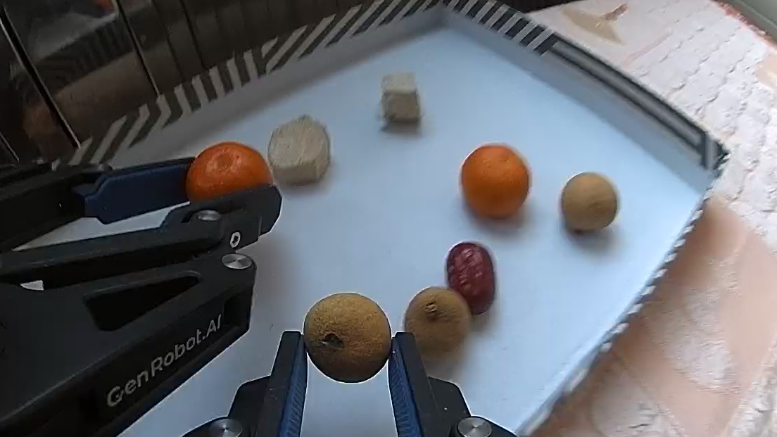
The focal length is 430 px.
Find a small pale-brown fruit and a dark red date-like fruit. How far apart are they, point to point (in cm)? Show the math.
Small pale-brown fruit: at (345, 326), depth ≈ 11.1 cm
Dark red date-like fruit: at (470, 275), depth ≈ 15.1 cm
Offset across the image ≈ 4.7 cm
Depth offset = 15.1 - 11.1 = 4.0 cm
Straight-line distance = √(offset across the image² + depth offset²) = √(4.7² + 4.0²) = 6.2 cm
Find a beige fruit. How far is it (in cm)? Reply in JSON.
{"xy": [588, 195], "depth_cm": 16.0}
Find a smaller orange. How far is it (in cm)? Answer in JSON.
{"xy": [494, 173], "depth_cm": 16.9}
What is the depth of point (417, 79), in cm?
24.9
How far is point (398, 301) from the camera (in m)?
0.17
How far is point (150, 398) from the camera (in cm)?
6.9
